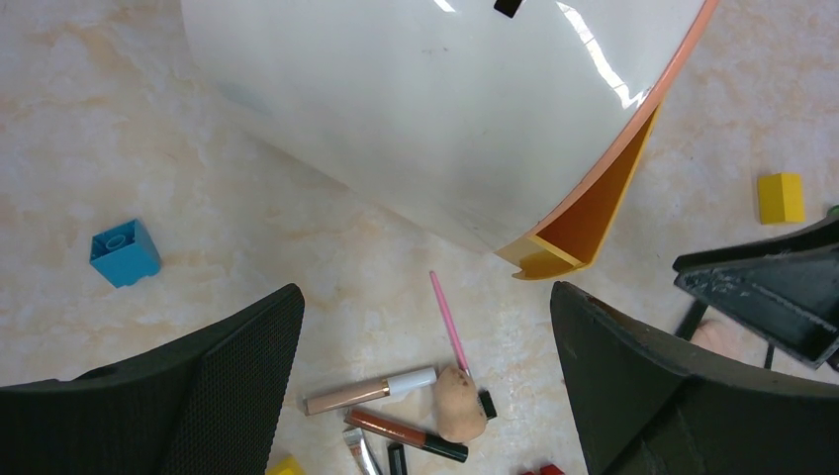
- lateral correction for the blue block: left
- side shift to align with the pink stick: 0.8 cm right
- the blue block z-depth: 29.0 cm
